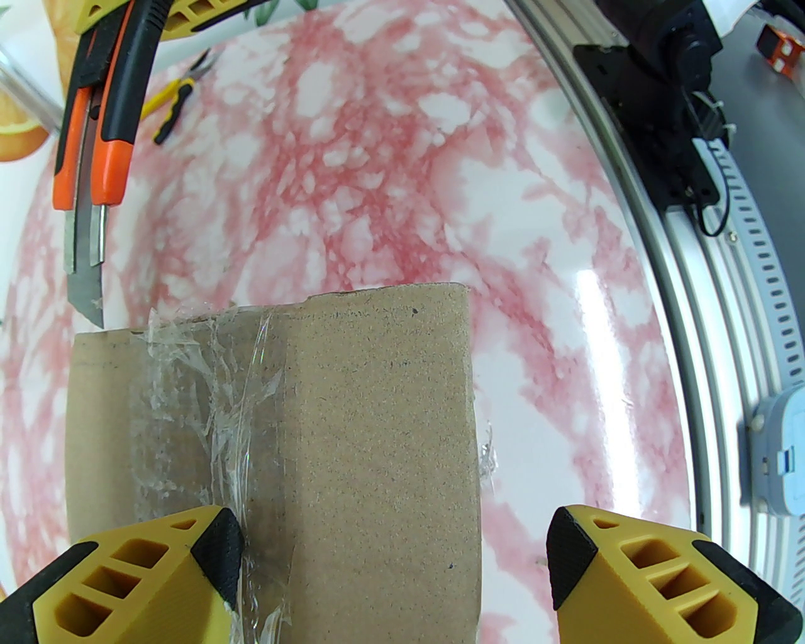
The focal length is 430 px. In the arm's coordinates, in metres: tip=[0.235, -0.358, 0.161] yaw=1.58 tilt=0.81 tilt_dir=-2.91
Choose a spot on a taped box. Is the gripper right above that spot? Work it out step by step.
Taped box: at (352, 441)
Spot straight below the gripper: (370, 520)
Offset right in the image ≈ -0.003 m
Offset up in the image ≈ 0.019 m
Image right, in the arm's axes = (cos(yaw), sin(yaw)) = (cos(1.58), sin(1.58)) = (-0.009, 1.000)
Image up, in the arm's axes = (-sin(yaw), cos(yaw)) = (-1.000, -0.009)
Move = offset right * image right + offset up * image up = -0.003 * (-0.009, 1.000) + 0.019 * (-1.000, -0.009) = (-0.019, -0.003) m
Target = tip + move = (0.235, -0.358) + (-0.019, -0.003) = (0.216, -0.361) m
Distance to move = sqrt((-0.019)^2 + (-0.003)^2) = 0.019 m
Lined up (within 0.02 m)? 0.019 < 0.02, so yes
